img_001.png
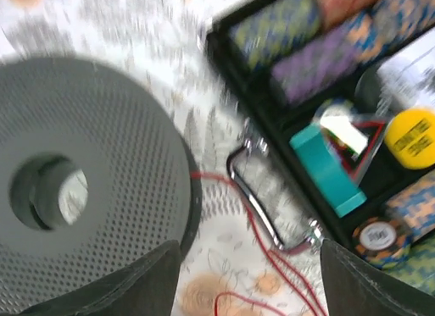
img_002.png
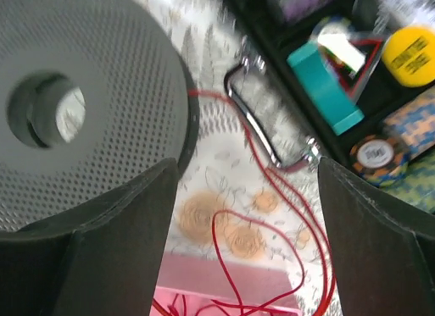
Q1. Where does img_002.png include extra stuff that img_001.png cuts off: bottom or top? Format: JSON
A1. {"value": "bottom"}

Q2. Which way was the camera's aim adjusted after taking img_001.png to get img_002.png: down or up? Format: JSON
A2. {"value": "down"}

